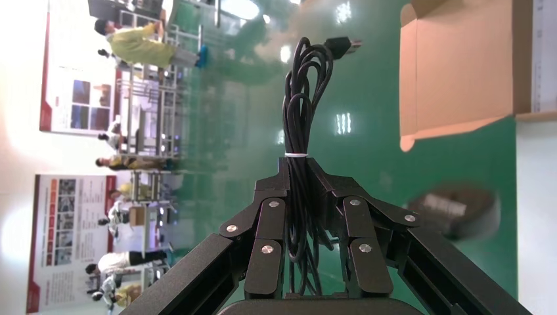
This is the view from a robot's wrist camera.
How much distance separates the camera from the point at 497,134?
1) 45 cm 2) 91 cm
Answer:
1
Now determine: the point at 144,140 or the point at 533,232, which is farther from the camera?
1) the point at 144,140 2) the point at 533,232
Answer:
1
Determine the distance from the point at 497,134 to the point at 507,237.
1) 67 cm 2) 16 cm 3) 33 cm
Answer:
2
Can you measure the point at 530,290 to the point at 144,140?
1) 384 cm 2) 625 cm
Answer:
1
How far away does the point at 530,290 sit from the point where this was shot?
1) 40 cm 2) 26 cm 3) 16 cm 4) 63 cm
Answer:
1
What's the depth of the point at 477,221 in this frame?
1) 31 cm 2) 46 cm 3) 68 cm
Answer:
2
